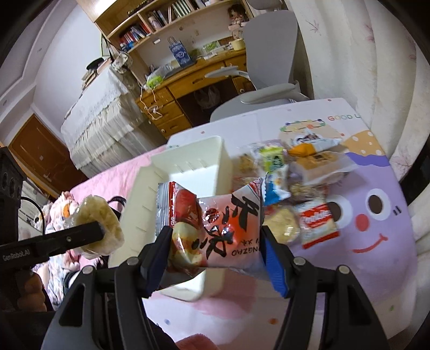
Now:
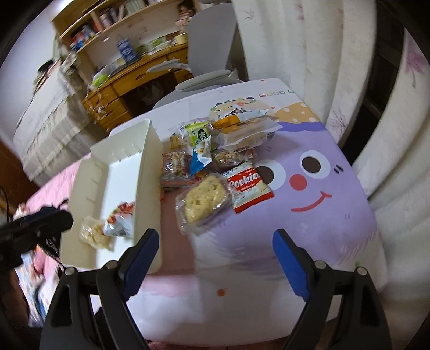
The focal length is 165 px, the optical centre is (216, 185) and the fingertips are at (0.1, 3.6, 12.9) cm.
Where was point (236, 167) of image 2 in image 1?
[309, 201]
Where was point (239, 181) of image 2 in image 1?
[311, 217]
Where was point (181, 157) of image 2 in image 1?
[257, 185]
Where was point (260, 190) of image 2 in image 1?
[329, 228]
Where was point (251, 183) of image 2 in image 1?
[321, 220]
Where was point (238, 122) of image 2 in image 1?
[314, 153]
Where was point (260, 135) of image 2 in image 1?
[337, 174]
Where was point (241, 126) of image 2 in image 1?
[319, 161]
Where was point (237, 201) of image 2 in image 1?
[307, 238]
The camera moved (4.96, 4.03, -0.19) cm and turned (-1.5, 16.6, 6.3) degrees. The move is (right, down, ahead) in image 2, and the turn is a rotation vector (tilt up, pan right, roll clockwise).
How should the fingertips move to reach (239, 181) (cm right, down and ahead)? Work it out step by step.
In image 1: (311, 217)
Lens distortion: too large to triangulate
Estimated depth ≈ 28.1 cm
Right of the camera = (x − centre x) × depth ÷ focal length = (239 − 216) × 28.1 ÷ 165 = 3.9 cm
Down from the camera = (y − centre y) × depth ÷ focal length = (181 − 185) × 28.1 ÷ 165 = -0.7 cm
From the fingertips = (right, down, depth) − fingertips = (3.9, -0.7, 28.1) − (0.1, 3.6, 12.9) = (3.8, -4.3, 15.2) cm
Would the fingertips close on that exact spot? no
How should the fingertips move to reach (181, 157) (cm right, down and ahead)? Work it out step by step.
In image 1: (257, 185)
Lens distortion: small
Corrected for the turn = (257, 185) rotated by (1.5, -16.6, -6.3) degrees = (208, 179)
Shift in x = 208 − 181 = 27 px
Pixels from centre = 208 − 216 = -8 px
Depth = (focal length × move right − pixels from centre × move ahead) ÷ shift = (165 × 4.96 − (-8) × (-0.19)) ÷ 27 = (818.4 − 1.52) ÷ 27 = 816.88 ÷ 27 = 30.3 cm
Right of the camera ≈ -6.4 cm
Down from the camera ≈ -5.3 cm
From the fingertips = (right, down, depth) − fingertips = (-6.4, -5.3, 30.3) − (0.1, 3.6, 12.9) = (-6.5, -8.9, 17.4) cm
Would the fingertips close on that exact spot? no
